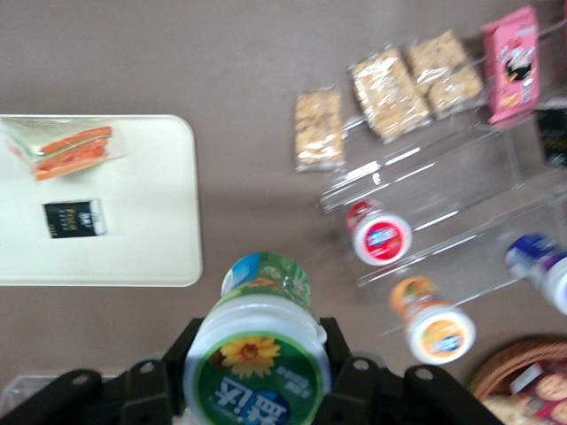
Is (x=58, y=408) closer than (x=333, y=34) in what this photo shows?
Yes

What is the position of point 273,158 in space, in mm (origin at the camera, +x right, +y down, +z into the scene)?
(-21, -80, 504)

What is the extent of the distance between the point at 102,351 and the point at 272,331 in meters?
0.604

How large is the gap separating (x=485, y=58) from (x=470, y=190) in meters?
0.185

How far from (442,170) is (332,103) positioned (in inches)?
7.76

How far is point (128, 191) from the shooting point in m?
0.516

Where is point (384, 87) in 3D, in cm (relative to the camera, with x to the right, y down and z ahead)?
(12.7, -16.6, 44.8)

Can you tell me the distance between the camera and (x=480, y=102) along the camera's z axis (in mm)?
432

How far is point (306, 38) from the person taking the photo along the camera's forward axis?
18.25 inches

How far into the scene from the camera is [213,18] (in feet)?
1.502

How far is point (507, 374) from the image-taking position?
1.813 ft

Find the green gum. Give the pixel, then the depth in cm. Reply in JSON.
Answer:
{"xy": [258, 359], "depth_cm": 11.6}

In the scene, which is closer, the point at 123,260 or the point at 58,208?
the point at 58,208

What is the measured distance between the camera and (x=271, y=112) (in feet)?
1.601

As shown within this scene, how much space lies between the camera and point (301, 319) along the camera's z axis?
0.122 m

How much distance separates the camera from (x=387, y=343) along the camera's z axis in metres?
0.582

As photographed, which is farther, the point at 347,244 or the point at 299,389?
the point at 347,244

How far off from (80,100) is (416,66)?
1.539 feet
